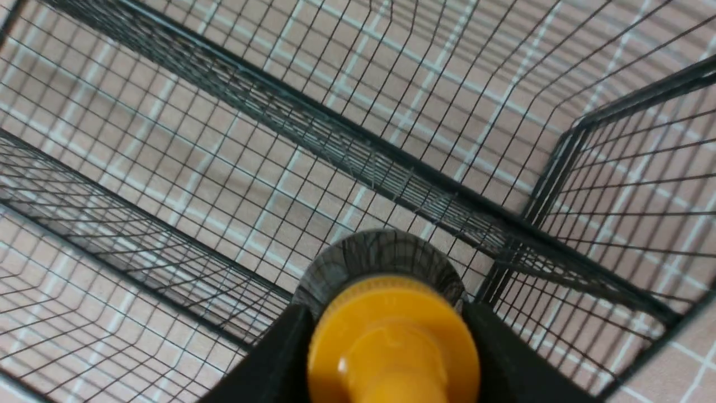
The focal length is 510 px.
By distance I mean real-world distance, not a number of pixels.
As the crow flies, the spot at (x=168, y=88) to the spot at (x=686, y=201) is 34 centimeters.
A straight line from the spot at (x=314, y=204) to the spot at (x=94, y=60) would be 17 centimeters long.
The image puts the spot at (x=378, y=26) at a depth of 33 centimeters.
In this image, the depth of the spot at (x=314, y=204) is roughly 33 centimeters.
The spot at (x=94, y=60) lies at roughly 33 centimeters from the camera.
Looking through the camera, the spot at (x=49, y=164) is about 33 centimeters away.
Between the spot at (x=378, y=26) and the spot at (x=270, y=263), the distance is 17 centimeters.
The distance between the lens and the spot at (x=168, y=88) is 33 centimeters.
